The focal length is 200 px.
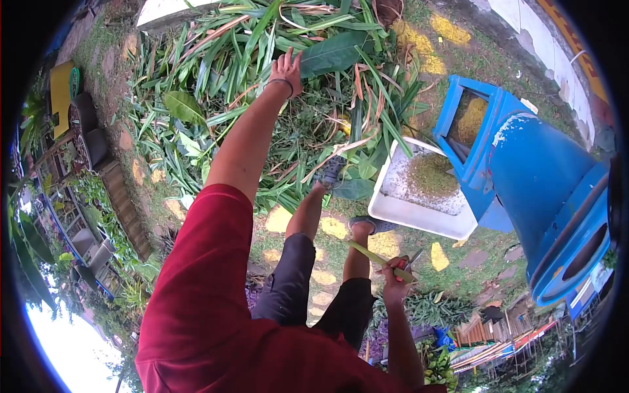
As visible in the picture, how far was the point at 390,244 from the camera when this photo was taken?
1242mm

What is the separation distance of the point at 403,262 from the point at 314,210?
1.421 ft

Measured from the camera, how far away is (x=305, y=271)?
0.578 meters

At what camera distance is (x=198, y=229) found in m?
0.173

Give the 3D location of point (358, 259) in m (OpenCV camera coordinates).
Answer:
(0.184, 0.261, 0.877)

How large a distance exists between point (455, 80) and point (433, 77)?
0.349ft

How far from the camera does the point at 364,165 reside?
0.918 meters

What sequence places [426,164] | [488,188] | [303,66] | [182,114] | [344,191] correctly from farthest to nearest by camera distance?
1. [344,191]
2. [426,164]
3. [182,114]
4. [303,66]
5. [488,188]

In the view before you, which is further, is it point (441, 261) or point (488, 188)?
point (441, 261)

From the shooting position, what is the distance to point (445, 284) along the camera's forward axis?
1408 millimetres

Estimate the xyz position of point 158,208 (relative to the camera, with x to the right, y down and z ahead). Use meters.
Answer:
(-1.460, 0.062, 1.422)

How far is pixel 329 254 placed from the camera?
1416mm

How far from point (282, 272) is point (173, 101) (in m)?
0.755

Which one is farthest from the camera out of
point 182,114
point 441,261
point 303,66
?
point 441,261

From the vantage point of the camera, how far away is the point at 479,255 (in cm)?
113.7

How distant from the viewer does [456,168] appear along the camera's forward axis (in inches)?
20.49

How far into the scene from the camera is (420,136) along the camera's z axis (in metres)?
0.791

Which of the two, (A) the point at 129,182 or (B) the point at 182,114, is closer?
(B) the point at 182,114

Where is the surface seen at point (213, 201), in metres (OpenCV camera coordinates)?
(-0.113, 0.000, 0.199)

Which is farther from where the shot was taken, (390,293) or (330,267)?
(330,267)

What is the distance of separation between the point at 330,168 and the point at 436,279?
52.46 inches

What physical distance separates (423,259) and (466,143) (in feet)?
2.927

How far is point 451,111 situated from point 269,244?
139.2 cm
